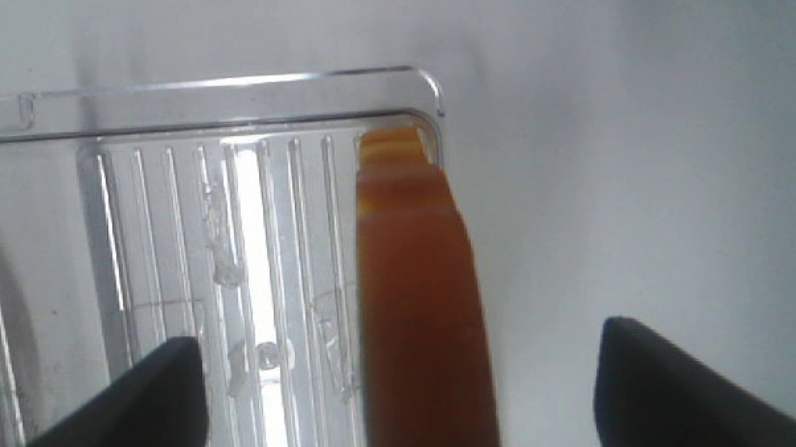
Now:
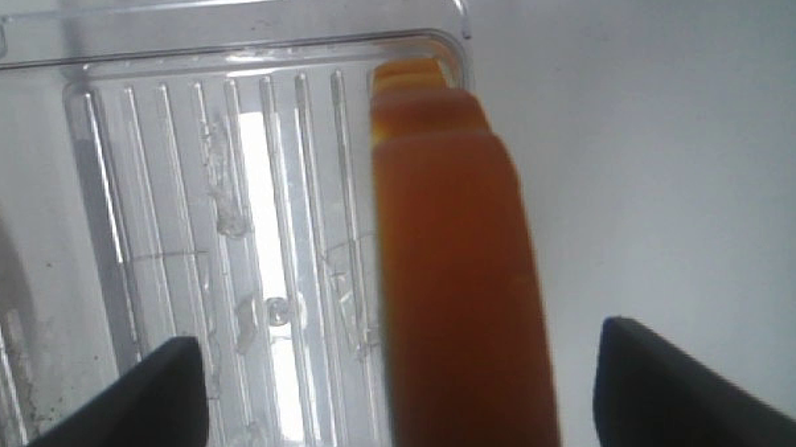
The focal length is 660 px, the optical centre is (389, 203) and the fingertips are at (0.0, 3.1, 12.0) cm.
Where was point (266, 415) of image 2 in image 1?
out of view
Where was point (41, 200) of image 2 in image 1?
[52, 252]
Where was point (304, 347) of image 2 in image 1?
[292, 389]
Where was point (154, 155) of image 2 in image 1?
[157, 211]
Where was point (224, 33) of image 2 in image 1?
[226, 107]
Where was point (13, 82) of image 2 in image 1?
[34, 148]
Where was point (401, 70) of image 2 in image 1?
[384, 137]
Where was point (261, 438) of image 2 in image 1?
out of view
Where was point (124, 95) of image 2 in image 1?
[133, 158]
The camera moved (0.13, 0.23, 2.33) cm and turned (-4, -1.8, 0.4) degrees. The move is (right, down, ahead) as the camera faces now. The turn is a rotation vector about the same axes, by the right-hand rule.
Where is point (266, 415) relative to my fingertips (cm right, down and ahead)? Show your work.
Same point in image 1: out of view, so can't triangulate
Depth ≈ 22.5 cm
Right of the camera = (x - centre x) * depth / focal length = (266 - 389) * 22.5 / 660 = -4.2 cm
Down from the camera = (y - centre y) * depth / focal length = (415 - 203) * 22.5 / 660 = 7.2 cm
Offset = (right, down, depth) - fingertips = (-4.2, 7.2, 22.5) - (0.0, 3.1, 12.0) = (-4.2, 4.1, 10.5) cm
If I closed now, would that point be between the fingertips? no
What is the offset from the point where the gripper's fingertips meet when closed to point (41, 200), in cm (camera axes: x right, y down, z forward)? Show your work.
Same point in image 1: (52, 252)
Lens distortion: small
Without the rotation = (52, 252) rotated by (4, 1.8, -0.4) degrees = (79, 208)
Disparity in x = 79 - 41 = 38 px
Pixels from centre = 79 - 389 = -310 px
Depth = (focal length * move right - pixels from centre * move ahead) / disparity = (660 * 0.13 - (-310) * 2.33) / 38 = (85.8 - (-722.3)) / 38 = 808.1 / 38 = 21.3 cm
Right of the camera = (x - centre x) * depth / focal length = (41 - 389) * 21.3 / 660 = -11.2 cm
Down from the camera = (y - centre y) * depth / focal length = (200 - 203) * 21.3 / 660 = -0.1 cm
Offset = (right, down, depth) - fingertips = (-11.2, -0.1, 21.3) - (0.0, 3.1, 12.0) = (-11.2, -3.2, 9.3) cm
If I closed now, would that point be between the fingertips? no
